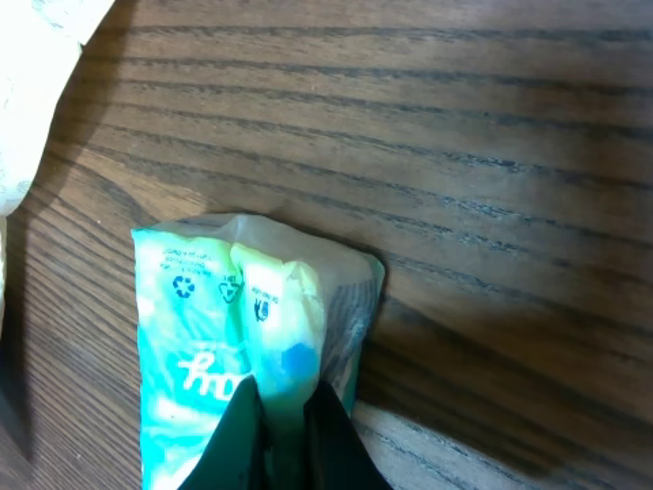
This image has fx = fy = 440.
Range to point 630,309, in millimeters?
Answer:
76
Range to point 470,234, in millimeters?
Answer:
85
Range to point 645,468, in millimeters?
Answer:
79
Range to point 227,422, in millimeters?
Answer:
72
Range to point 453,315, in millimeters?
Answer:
89
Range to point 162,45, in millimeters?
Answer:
109
